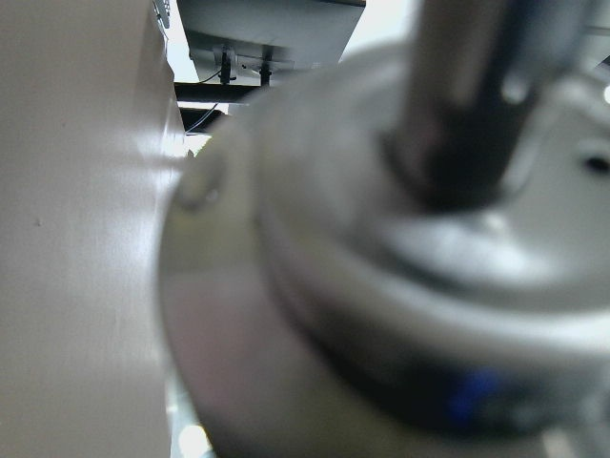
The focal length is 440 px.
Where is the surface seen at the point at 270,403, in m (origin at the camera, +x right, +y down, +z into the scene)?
(-0.011, 0.052, 0.131)

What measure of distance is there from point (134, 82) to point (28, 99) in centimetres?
30.7

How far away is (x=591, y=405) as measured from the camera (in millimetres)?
137

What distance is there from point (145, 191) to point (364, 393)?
2.054ft

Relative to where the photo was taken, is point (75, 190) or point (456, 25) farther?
point (75, 190)

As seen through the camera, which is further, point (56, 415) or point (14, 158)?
point (56, 415)

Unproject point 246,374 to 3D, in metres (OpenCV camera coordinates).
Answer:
(-0.018, 0.045, 0.136)

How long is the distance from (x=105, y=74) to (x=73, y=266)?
218 mm

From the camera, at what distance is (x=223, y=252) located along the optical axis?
19.4cm

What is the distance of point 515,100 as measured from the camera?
5.58 inches

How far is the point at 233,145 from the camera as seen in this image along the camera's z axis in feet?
0.854

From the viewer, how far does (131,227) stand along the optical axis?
611 mm

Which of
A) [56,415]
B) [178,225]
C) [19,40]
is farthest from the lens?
[56,415]

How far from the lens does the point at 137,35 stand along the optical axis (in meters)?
0.618

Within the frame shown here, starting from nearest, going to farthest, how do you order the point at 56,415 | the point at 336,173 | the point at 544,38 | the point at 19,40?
the point at 544,38
the point at 336,173
the point at 19,40
the point at 56,415

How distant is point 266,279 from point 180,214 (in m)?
0.054

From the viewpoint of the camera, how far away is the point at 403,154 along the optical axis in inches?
6.52

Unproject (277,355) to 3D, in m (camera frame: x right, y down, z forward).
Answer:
(-0.009, 0.041, 0.140)

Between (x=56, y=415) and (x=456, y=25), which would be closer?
(x=456, y=25)

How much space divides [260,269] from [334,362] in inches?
1.62

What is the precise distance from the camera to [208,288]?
172 millimetres

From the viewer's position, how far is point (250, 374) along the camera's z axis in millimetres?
135

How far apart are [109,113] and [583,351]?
1.676 feet
